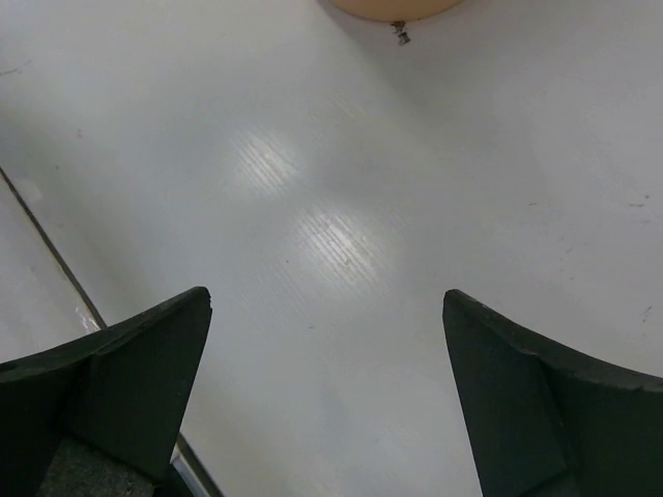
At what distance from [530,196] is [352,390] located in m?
0.215

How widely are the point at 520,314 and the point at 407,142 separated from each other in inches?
6.76

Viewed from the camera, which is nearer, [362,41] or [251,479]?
[251,479]

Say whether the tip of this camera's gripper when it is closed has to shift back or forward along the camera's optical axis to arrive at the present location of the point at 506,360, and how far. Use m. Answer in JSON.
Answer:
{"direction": "back", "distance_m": 0.057}

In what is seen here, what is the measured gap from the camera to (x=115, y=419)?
88 millimetres

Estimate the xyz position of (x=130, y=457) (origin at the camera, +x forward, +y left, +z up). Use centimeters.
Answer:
(9.4, 4.9, -5.0)

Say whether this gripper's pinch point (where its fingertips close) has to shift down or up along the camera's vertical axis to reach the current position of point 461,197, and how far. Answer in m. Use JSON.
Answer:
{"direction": "up", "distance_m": 0.060}

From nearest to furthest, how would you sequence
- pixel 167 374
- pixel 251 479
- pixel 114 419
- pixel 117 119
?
1. pixel 114 419
2. pixel 167 374
3. pixel 251 479
4. pixel 117 119

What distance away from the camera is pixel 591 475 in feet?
0.214

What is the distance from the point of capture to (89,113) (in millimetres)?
411

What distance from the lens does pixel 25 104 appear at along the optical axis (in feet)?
1.391

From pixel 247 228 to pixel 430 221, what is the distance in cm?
15.9

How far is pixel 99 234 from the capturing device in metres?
0.377

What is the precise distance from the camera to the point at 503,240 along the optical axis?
0.329 m

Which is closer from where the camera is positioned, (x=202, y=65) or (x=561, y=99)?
(x=561, y=99)

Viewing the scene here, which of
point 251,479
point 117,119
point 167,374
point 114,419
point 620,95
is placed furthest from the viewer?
point 117,119

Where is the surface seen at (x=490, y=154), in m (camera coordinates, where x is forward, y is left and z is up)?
(0.347, -0.128, 0.078)

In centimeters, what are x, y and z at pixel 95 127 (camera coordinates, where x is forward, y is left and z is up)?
(40.6, 24.7, 11.9)

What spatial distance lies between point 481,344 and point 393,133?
285mm

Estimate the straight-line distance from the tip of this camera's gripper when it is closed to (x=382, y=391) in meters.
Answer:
0.194

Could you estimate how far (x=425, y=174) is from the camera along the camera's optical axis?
350mm

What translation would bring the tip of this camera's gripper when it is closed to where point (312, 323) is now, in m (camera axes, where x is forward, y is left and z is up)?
(0.185, 0.017, -0.045)

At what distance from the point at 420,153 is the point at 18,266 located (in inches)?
15.20

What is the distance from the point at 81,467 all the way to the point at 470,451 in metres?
0.286

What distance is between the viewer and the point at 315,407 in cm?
31.8

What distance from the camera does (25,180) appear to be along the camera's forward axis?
402 millimetres

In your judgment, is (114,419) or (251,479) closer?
(114,419)
